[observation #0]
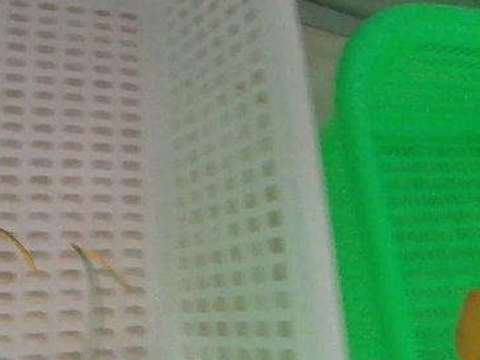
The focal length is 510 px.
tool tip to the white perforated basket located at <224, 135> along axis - 6 inches
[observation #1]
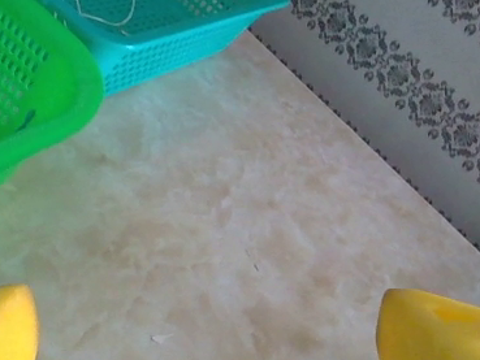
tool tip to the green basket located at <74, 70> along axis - 10 inches
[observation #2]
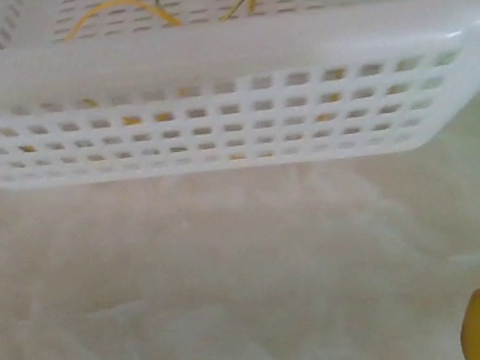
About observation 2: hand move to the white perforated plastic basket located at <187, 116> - Left by 0 inches, up by 0 inches and forward by 3 inches
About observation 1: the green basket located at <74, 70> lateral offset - Left by 3 inches
